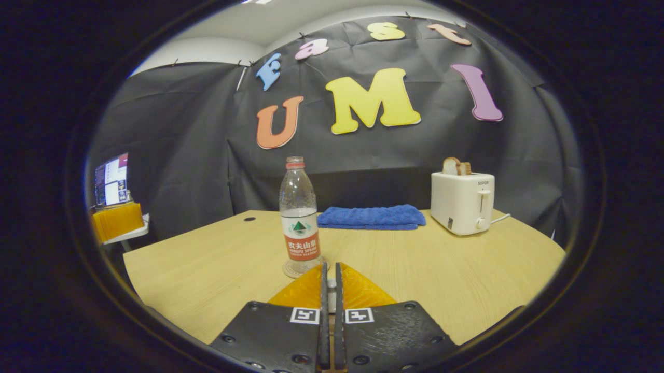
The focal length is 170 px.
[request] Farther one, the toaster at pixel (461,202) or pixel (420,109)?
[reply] pixel (420,109)
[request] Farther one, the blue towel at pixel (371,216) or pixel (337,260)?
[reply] blue towel at pixel (371,216)
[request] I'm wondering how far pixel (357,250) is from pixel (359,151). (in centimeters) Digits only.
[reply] 46.6
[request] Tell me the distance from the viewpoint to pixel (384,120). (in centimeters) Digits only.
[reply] 57.6
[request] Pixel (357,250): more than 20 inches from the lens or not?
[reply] no
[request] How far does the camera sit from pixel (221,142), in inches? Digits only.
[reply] 34.8
